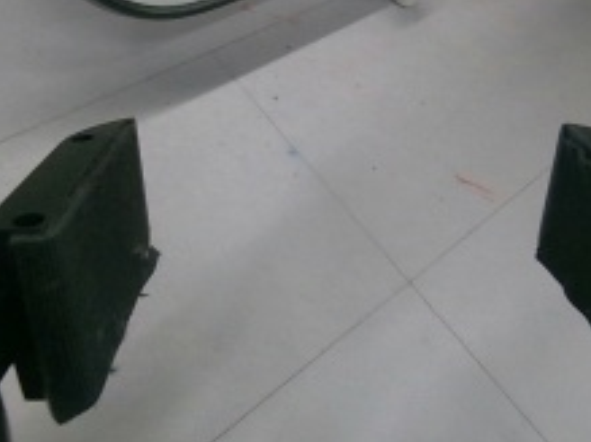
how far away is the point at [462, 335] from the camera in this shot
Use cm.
approx. 15.7cm
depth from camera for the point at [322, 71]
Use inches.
approx. 7.4in
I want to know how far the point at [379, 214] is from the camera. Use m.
approx. 0.169m
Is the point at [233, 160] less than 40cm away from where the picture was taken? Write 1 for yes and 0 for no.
1
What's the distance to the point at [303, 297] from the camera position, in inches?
approx. 6.0in
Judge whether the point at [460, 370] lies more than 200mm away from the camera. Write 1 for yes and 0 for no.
0
